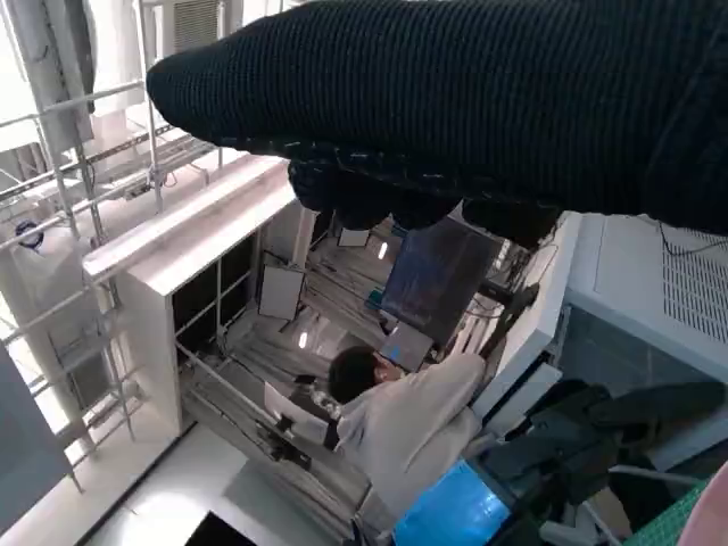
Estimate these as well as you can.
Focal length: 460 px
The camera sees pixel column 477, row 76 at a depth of 61 mm.
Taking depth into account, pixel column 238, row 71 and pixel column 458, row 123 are 38 mm apart.
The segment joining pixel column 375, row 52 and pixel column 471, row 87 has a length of 15 mm.
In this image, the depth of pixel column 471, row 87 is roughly 62 mm.
